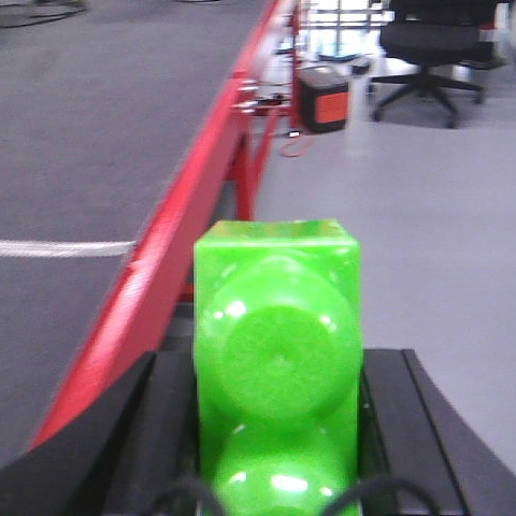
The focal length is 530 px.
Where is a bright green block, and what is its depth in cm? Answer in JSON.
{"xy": [277, 354], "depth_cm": 9.5}
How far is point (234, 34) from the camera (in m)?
1.422
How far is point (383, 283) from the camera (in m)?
1.761
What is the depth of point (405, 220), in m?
2.046
